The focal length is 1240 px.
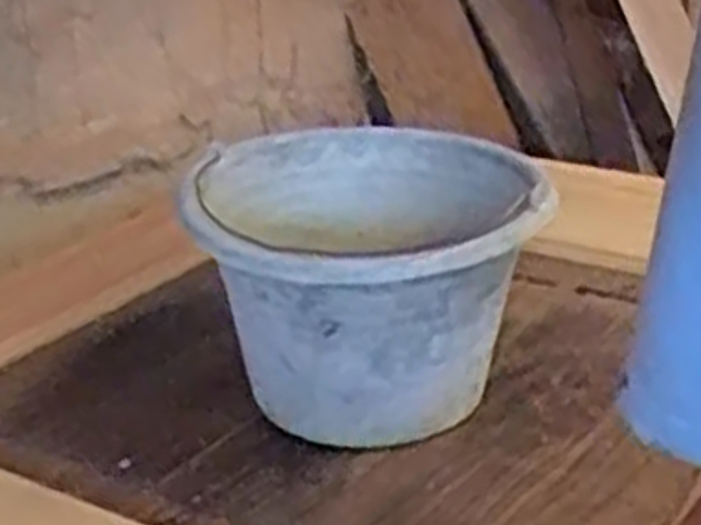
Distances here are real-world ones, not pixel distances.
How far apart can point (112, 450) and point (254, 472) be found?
4.06 inches

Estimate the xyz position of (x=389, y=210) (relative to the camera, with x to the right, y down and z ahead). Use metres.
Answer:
(0.031, -0.041, 0.965)

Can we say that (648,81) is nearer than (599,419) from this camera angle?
No

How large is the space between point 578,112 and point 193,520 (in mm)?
1191

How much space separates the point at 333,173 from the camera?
97.7 centimetres

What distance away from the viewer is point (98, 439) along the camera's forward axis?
0.87 m

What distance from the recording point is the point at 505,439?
0.84 m

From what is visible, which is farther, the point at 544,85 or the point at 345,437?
the point at 544,85

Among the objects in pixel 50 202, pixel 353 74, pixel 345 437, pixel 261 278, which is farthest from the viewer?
pixel 353 74

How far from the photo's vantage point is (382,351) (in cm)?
78.4

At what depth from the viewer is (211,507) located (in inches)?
31.20

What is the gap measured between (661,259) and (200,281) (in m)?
0.77

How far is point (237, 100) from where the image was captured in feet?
6.02

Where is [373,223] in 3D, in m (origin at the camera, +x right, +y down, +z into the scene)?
(0.018, -0.031, 0.966)

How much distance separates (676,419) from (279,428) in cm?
49.9

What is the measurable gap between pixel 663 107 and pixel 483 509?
112.5 cm

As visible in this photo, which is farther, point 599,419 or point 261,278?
point 599,419

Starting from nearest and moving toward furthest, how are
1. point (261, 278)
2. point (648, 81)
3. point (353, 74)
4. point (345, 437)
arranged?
point (261, 278)
point (345, 437)
point (648, 81)
point (353, 74)

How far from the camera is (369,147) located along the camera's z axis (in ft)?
3.25

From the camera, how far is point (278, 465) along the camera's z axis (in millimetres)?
840

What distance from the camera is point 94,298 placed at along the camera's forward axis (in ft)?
3.60

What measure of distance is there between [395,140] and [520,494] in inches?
12.96

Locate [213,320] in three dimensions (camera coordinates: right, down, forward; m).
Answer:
(-0.113, 0.048, 1.043)
